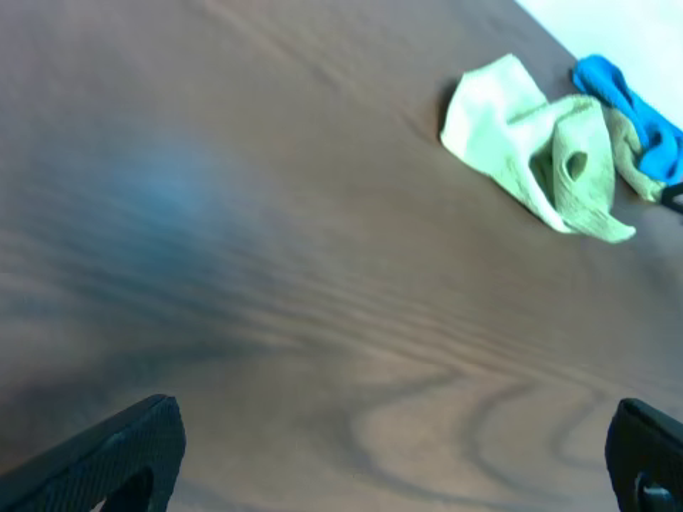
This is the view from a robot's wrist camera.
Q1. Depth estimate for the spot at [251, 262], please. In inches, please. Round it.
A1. 9 in

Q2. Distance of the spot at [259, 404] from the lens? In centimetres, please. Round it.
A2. 21 cm

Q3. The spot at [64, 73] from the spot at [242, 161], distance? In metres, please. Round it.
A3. 0.08 m

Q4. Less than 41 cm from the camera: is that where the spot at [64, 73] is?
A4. Yes

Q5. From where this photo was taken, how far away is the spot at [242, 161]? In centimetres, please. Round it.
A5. 25 cm

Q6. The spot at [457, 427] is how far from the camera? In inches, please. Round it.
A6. 11 in

